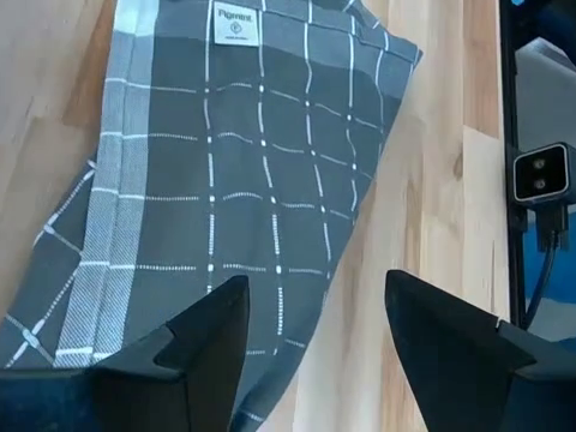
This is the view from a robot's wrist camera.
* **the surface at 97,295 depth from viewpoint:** 19 centimetres.
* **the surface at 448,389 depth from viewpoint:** 7 centimetres.
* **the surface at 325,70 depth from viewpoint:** 28 centimetres.
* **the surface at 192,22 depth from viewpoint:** 25 centimetres.
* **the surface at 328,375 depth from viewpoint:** 24 centimetres.
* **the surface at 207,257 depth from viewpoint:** 21 centimetres.
